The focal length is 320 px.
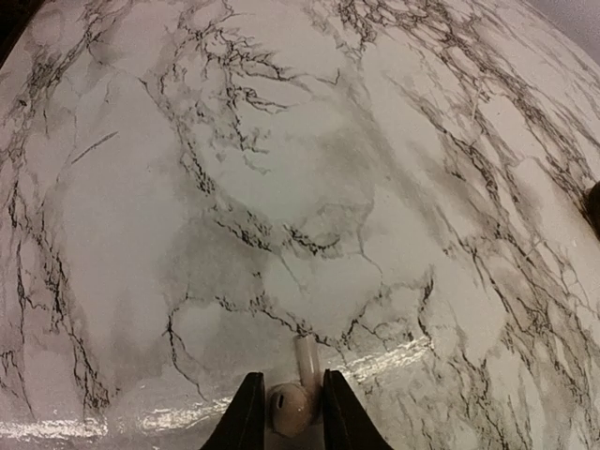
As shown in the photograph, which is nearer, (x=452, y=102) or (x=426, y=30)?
(x=452, y=102)

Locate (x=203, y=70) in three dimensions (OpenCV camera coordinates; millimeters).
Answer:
(-52, -89, 170)

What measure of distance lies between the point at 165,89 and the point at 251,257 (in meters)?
0.112

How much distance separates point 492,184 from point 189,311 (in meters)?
0.152

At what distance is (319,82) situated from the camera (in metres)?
0.169

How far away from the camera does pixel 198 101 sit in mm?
157

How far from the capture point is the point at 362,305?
0.368 ft

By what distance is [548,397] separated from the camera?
0.094 metres

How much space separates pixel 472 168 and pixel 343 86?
0.083 meters

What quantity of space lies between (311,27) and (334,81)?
0.067 m

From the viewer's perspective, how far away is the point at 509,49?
0.747 feet

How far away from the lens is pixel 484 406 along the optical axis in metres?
0.094

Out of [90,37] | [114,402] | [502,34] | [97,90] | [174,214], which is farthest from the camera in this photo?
[502,34]

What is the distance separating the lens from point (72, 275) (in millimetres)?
109

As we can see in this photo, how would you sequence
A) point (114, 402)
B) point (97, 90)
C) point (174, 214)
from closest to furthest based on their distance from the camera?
point (114, 402) → point (174, 214) → point (97, 90)

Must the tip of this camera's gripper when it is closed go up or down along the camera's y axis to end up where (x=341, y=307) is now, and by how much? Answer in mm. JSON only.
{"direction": "up", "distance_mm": 22}

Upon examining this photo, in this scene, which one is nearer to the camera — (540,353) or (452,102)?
(540,353)

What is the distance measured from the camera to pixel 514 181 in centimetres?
14.6

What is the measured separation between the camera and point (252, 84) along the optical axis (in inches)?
6.50

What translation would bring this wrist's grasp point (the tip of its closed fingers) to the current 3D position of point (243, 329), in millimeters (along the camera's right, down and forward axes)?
(-18, -15, 12)

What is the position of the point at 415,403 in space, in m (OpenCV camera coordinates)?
(0.043, 0.063, 0.095)

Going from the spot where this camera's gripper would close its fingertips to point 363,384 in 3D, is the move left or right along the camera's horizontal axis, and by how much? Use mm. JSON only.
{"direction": "right", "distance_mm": 23}

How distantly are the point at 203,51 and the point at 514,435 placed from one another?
0.259m

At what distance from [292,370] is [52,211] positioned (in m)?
0.125

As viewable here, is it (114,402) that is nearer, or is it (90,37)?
(114,402)

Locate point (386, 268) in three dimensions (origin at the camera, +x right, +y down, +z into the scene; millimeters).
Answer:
(36, 17, 119)

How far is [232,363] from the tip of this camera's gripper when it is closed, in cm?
2.3
